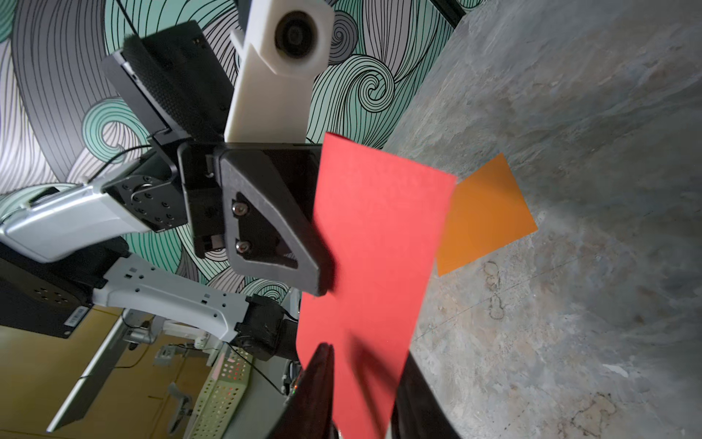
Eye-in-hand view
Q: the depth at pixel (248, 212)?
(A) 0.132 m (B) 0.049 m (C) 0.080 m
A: A
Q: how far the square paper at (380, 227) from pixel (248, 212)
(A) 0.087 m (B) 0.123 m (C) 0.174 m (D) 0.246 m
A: A
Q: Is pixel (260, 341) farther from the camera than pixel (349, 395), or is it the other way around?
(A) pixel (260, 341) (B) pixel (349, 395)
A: A
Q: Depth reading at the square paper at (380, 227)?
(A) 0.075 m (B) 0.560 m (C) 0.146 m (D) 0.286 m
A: A
